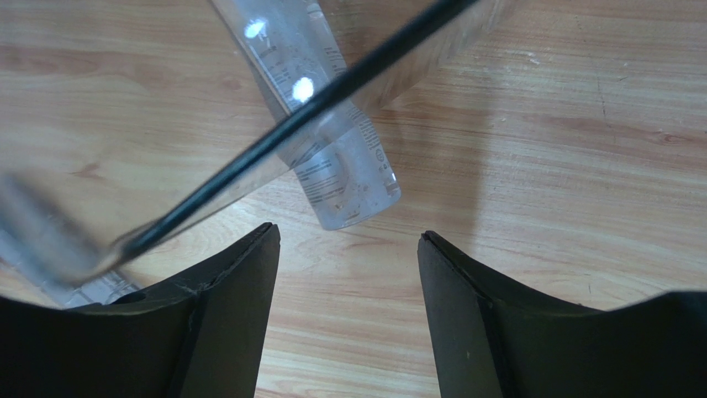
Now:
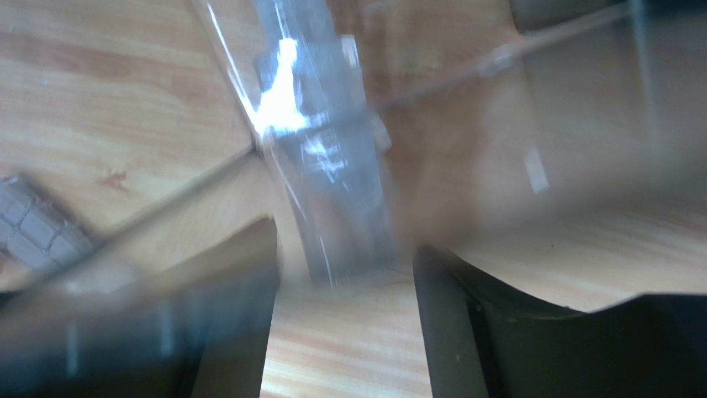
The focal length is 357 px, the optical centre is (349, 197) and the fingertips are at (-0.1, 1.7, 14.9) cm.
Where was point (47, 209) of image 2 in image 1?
[33, 206]
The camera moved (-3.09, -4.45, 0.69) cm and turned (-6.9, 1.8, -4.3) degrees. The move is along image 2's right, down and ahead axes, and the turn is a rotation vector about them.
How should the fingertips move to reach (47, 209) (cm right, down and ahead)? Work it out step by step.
Match in image 1: (33, 206)
Lens distortion: small
Corrected for the turn = (33, 206) rotated by (6.9, -1.8, 4.3) degrees = (11, 137)
Parallax in y = 137 - 209 = -72 px
Pixels from centre = 137 - 197 = -60 px
Depth = (focal length × move down - pixels from centre × move ahead) / parallax = (357 × (-4.45) - (-60) × 0.69) / (-72) = (-1588.65 - (-41.4)) / (-72) = -1547.25 / (-72) = 21.5 cm
Right of the camera ≈ -18.4 cm
Down from the camera ≈ 0.7 cm
From the fingertips = (right, down, depth) - fingertips = (-18.4, 0.7, 21.5) - (-0.1, 1.7, 14.9) = (-18.3, -1.0, 6.6) cm
If I closed now, would that point be between the fingertips? no
